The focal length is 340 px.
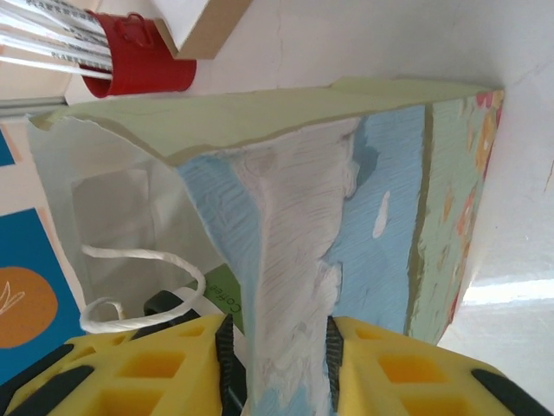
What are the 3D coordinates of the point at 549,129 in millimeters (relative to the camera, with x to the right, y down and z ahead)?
(188, -54, 232)

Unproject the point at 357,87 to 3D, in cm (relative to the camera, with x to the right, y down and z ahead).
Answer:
(7.2, -10.6, 30.0)

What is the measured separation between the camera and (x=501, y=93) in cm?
23.8

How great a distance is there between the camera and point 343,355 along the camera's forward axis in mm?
74

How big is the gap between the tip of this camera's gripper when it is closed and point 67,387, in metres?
0.052

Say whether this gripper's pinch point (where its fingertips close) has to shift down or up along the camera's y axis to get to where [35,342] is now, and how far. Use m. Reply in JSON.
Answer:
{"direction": "down", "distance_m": 0.248}

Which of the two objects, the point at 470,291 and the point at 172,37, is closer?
the point at 470,291

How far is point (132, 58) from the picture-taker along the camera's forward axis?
1.263 ft

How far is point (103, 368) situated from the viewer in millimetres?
63

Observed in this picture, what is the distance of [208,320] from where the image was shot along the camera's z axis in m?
0.085

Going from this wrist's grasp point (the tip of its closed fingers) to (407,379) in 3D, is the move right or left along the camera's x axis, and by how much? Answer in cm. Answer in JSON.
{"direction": "right", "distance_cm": 2.7}

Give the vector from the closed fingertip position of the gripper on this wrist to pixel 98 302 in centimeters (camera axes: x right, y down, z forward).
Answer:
(-9.4, 1.5, 8.3)

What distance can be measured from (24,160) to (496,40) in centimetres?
92.3

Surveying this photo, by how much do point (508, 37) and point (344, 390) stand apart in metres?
0.266

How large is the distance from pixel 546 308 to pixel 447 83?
192mm

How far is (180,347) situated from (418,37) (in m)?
0.289

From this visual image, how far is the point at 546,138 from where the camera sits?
0.233m

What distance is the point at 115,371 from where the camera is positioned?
0.063m

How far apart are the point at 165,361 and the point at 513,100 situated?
0.911ft

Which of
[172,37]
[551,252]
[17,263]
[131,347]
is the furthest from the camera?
[17,263]

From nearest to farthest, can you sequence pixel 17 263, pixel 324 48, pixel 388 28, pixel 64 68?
pixel 388 28, pixel 324 48, pixel 64 68, pixel 17 263

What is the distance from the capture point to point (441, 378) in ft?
0.202

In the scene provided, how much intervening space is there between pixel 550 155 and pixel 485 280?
0.113 meters

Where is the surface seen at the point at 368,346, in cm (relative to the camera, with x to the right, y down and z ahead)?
(2.0, 2.9, 7.2)

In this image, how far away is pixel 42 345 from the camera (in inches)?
28.03

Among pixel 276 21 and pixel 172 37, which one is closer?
pixel 276 21

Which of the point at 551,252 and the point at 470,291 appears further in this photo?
the point at 470,291
